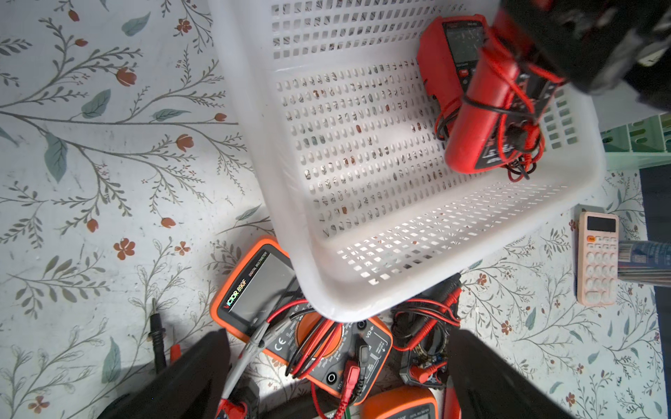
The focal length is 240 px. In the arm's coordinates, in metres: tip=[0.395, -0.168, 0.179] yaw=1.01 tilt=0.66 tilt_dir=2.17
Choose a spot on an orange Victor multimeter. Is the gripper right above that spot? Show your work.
Orange Victor multimeter: pixel (259, 287)
Spot straight below the gripper: (308, 305)
Gap right in the image: about -0.029 m
Gap up in the image: about 0.002 m
Image right, in the arm's axes = (cos(yaw), sin(yaw)) = (cos(1.01), sin(1.01)) = (0.532, 0.847)
Image up, in the arm's axes = (-sin(yaw), cos(yaw)) = (-0.847, 0.532)
Move = gap right * image right + gap up * image up = -0.029 * (0.532, 0.847) + 0.002 * (-0.847, 0.532) = (-0.017, -0.023) m
Goal = tip + move = (0.395, -0.168) + (-0.017, -0.023) = (0.378, -0.191) m
Length of the move = sqrt((-0.017)^2 + (-0.023)^2) = 0.029 m
Lined up (within 0.02 m)? 0.029 >= 0.02, so no
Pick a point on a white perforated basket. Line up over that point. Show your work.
White perforated basket: pixel (383, 221)
Spot straight below the gripper: (308, 305)
Gap right in the image: about 0.107 m
Gap up in the image: about 0.060 m
Image right, in the arm's axes = (cos(yaw), sin(yaw)) = (cos(1.01), sin(1.01)) = (0.532, 0.847)
Image up, in the arm's axes = (-sin(yaw), cos(yaw)) = (-0.847, 0.532)
Move = gap right * image right + gap up * image up = 0.107 * (0.532, 0.847) + 0.060 * (-0.847, 0.532) = (0.006, 0.123) m
Goal = tip + move = (0.395, -0.168) + (0.006, 0.123) = (0.401, -0.045) m
Length of the move = sqrt(0.006^2 + 0.123^2) = 0.123 m
Lined up before moving (within 0.02 m)? 0.123 >= 0.02, so no
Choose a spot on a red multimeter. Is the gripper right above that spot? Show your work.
Red multimeter: pixel (453, 38)
Spot straight below the gripper: (308, 305)
Gap right in the image: about 0.169 m
Gap up in the image: about 0.249 m
Image right, in the arm's axes = (cos(yaw), sin(yaw)) = (cos(1.01), sin(1.01)) = (0.532, 0.847)
Image up, in the arm's axes = (-sin(yaw), cos(yaw)) = (-0.847, 0.532)
Move = gap right * image right + gap up * image up = 0.169 * (0.532, 0.847) + 0.249 * (-0.847, 0.532) = (-0.121, 0.276) m
Goal = tip + move = (0.395, -0.168) + (-0.121, 0.276) = (0.274, 0.108) m
Length of the move = sqrt((-0.121)^2 + 0.276^2) = 0.301 m
Lined up (within 0.02 m)? 0.301 >= 0.02, so no
